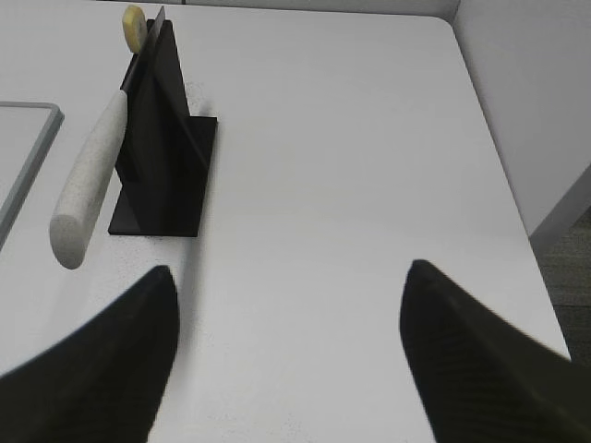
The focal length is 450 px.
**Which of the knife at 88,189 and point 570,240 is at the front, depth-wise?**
That would be the knife at 88,189.

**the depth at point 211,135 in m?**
0.478 metres, roughly.

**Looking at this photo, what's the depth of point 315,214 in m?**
It's roughly 0.427 metres from the lens.

